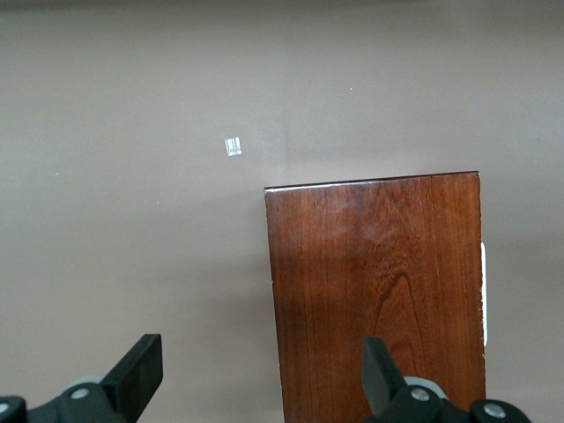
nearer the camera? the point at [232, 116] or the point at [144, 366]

The point at [144, 366], it seems.

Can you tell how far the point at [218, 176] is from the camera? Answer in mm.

602 millimeters or so.

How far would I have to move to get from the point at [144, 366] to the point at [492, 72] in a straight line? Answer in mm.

Roughly 697 millimeters.

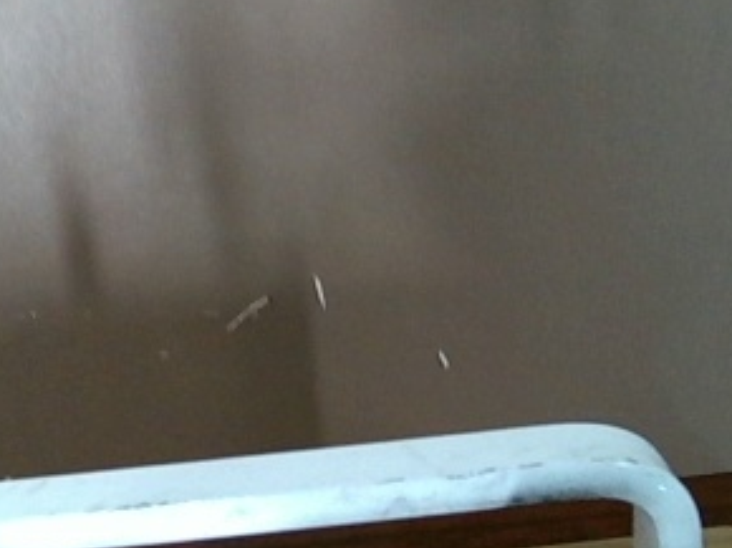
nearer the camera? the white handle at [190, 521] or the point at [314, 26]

The white handle at [190, 521], it seems.

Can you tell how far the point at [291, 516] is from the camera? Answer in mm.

169 millimeters or so.

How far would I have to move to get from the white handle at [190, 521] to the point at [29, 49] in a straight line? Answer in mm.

Roughly 163 millimeters.

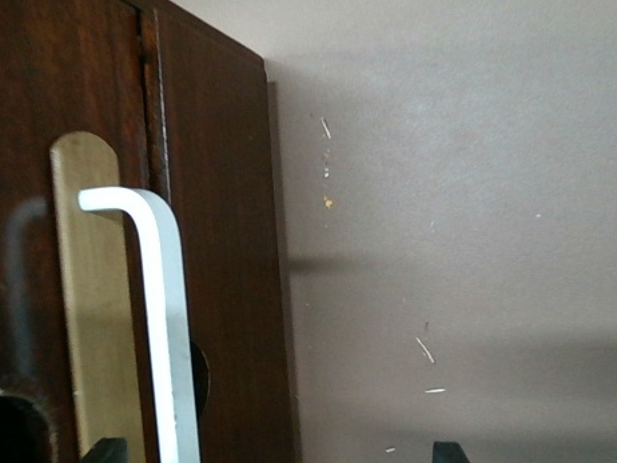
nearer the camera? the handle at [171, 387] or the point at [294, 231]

The handle at [171, 387], it seems.

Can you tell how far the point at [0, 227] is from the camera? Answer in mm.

151 millimeters or so.

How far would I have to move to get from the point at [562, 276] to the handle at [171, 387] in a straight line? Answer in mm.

Roughly 202 millimeters.

